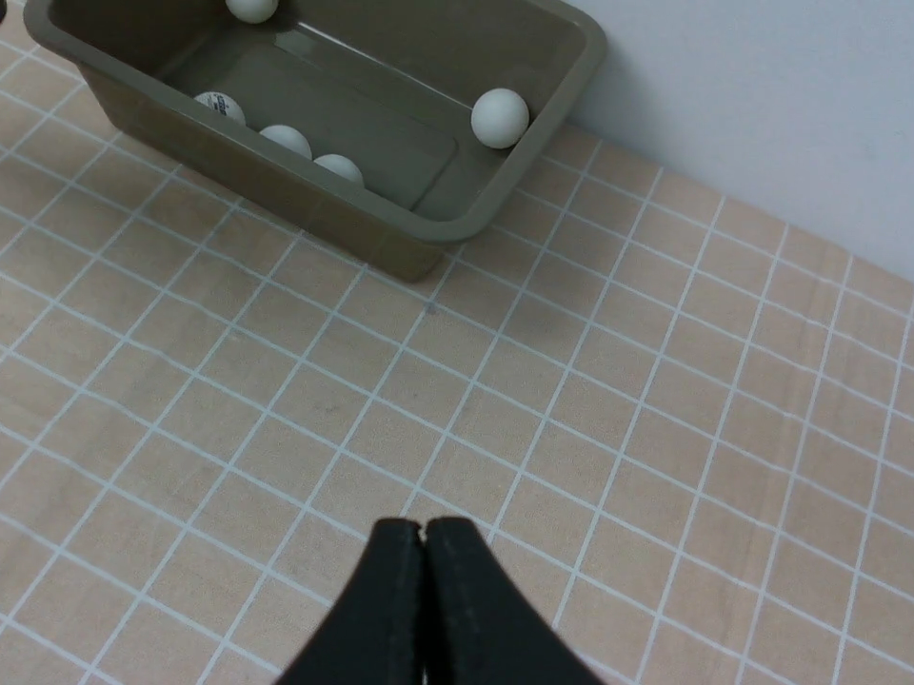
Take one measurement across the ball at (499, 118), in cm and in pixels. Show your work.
Real size ≈ 3.9 cm
Edges: (478, 139), (521, 97)
Size in pixels = √((521 - 478)² + (139 - 97)²) = 60 px
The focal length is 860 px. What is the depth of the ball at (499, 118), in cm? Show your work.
Distance from the camera = focal length × real size / size in pixels = 860 × 3.9 / 60 = 55.9 cm
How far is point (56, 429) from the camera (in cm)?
46.7
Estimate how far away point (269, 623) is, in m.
0.430
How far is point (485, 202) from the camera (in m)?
0.468
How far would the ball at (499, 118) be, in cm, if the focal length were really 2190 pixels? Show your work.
Distance from the camera = focal length × real size / size in pixels = 2190 × 3.9 / 60 = 142.3 cm
